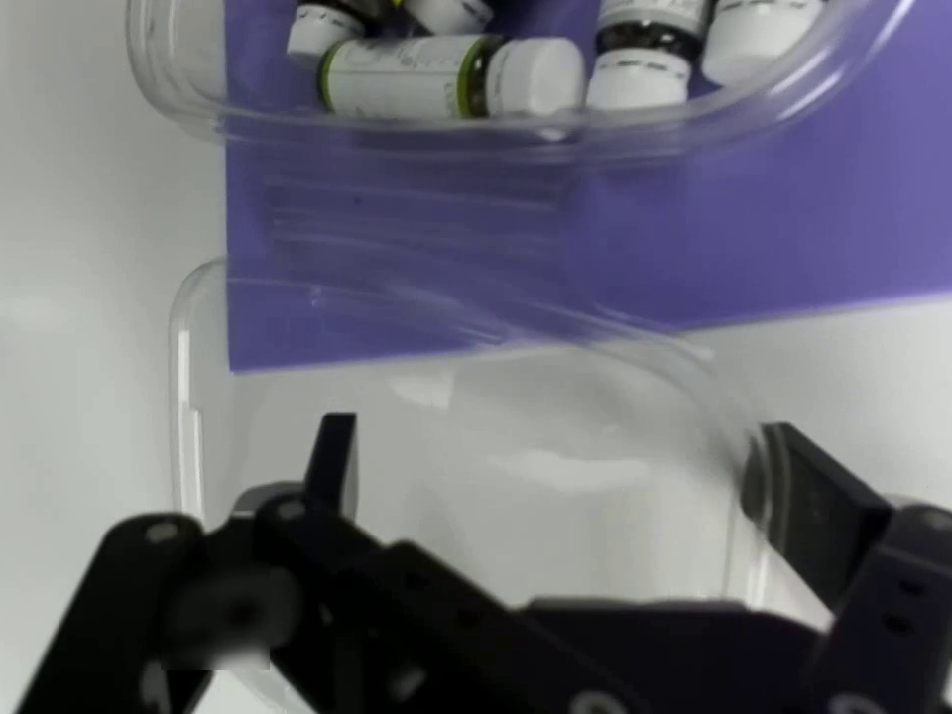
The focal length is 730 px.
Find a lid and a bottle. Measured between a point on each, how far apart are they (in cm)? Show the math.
Lid: at (537, 82), depth ≈ 16.3 cm
Bottle: at (467, 75), depth ≈ 17.3 cm
Difference across the image ≈ 1.6 cm
Depth difference = 17.3 - 16.3 = 1.0 cm
Total distance = √(difference across the image² + depth difference²) = √(1.6² + 1.0²) = 1.9 cm
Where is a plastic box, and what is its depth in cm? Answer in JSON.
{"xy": [559, 442], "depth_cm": 19.1}
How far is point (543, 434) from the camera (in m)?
0.194
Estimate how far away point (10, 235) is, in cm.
34.4
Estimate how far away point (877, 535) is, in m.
0.118
